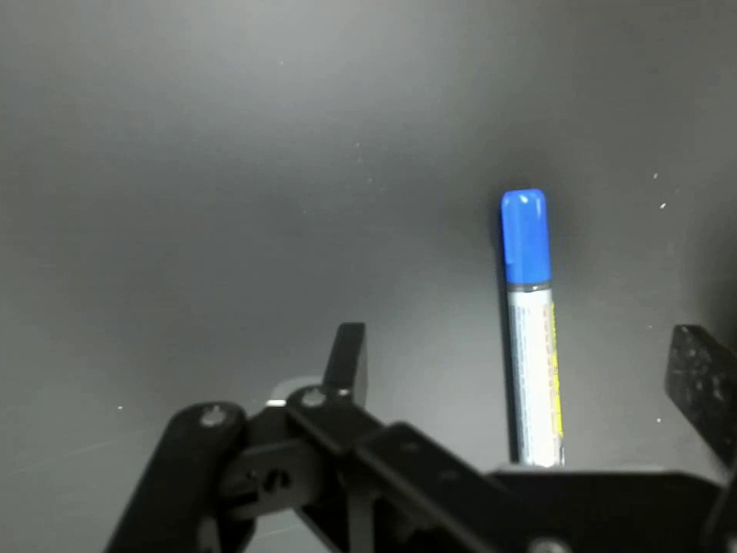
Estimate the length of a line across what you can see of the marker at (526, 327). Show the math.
Physical size ≈ 1.8 cm
Endpoints: (510, 329), (554, 326)
Size in the image = sqrt((554 - 510)^2 + (329 - 326)^2) = 44 px
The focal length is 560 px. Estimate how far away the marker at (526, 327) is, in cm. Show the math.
Distance = focal length * physical size / size in the image = 560 * 1.8 / 44 = 22.9 cm
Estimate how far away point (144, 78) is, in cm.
21.1
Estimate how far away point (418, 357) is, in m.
0.238
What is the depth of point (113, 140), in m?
0.213
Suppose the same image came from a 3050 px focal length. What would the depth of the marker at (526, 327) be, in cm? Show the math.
Distance = focal length * physical size / size in the image = 3050 * 1.8 / 44 = 124.8 cm
